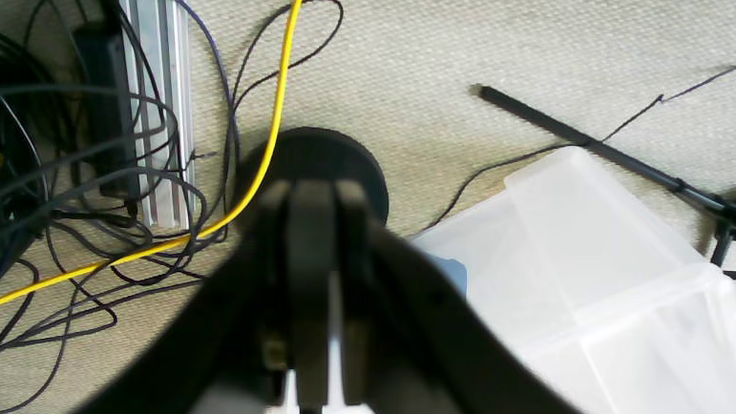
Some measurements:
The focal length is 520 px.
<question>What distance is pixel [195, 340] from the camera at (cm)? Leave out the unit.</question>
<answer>7.1</answer>
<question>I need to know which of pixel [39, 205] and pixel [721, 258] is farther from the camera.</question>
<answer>pixel [721, 258]</answer>
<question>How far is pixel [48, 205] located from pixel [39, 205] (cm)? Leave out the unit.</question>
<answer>1.3</answer>
